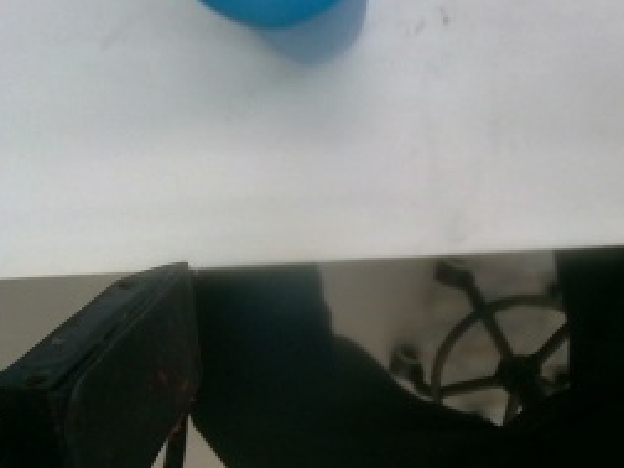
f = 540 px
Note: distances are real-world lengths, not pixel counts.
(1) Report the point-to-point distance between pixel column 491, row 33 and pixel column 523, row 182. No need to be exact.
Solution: 82 mm
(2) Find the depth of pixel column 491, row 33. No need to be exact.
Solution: 277 mm
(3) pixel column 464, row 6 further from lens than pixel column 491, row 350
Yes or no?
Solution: no
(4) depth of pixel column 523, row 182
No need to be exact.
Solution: 295 mm
